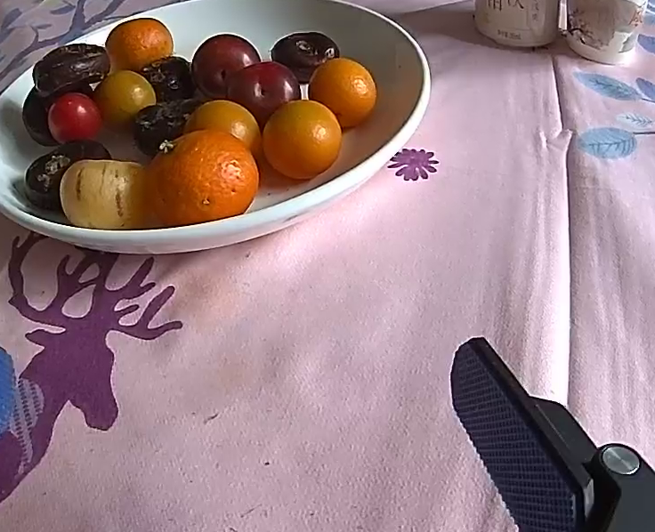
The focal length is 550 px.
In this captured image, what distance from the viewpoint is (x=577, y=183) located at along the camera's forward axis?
0.252 m

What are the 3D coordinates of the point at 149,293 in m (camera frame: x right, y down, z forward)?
(-0.074, 0.012, 0.224)

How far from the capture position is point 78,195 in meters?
0.204

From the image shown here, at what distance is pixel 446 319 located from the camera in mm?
209

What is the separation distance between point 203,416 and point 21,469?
0.235 feet

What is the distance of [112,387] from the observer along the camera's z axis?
0.194 m

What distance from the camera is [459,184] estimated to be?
260 mm

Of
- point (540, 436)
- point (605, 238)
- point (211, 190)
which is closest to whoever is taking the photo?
point (540, 436)

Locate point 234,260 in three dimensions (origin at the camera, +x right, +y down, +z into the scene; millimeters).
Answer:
(-40, -2, 234)

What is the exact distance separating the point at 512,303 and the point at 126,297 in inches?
6.25

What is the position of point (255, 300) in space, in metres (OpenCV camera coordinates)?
(-0.029, 0.014, 0.221)

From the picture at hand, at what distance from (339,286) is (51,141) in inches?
7.25

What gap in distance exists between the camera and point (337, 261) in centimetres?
23.3

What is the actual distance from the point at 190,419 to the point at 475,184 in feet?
0.552

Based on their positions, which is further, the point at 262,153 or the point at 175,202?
the point at 262,153

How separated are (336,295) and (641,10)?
28.3 cm

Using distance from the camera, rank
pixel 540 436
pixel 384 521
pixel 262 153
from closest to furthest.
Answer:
pixel 540 436 < pixel 384 521 < pixel 262 153

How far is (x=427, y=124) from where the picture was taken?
295 millimetres

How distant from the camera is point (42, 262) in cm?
23.8

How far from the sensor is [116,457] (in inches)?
6.89

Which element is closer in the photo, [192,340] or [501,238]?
[192,340]

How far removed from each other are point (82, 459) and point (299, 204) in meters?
0.124

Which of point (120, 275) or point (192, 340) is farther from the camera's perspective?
point (120, 275)
